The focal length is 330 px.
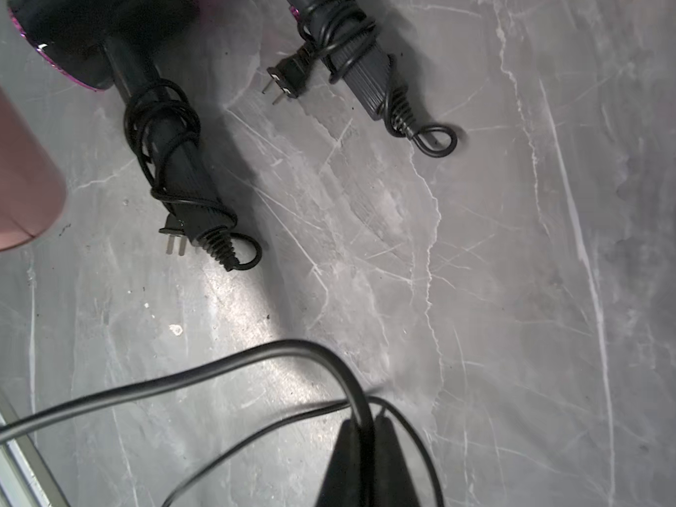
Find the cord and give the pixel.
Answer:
(175, 380)

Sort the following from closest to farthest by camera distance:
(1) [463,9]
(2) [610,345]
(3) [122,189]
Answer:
(2) [610,345], (1) [463,9], (3) [122,189]

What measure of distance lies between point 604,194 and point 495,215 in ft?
0.240

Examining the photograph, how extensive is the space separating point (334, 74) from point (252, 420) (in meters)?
0.266

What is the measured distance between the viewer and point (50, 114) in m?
0.350

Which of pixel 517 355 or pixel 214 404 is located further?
pixel 214 404

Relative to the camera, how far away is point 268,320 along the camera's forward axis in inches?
11.17

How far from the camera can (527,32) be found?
235 millimetres

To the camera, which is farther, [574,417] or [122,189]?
[122,189]

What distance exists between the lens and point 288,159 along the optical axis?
11.09 inches

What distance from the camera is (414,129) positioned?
0.238 meters

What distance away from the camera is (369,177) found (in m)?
0.264

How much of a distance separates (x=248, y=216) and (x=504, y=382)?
0.236 meters

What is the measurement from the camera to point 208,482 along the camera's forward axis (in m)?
0.295

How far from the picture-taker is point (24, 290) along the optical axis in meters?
0.353

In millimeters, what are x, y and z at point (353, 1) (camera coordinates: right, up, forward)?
(11, 167, 232)

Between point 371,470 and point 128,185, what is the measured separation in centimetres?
33.6

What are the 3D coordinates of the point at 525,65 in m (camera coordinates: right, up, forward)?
(0.139, 0.129, 0.235)
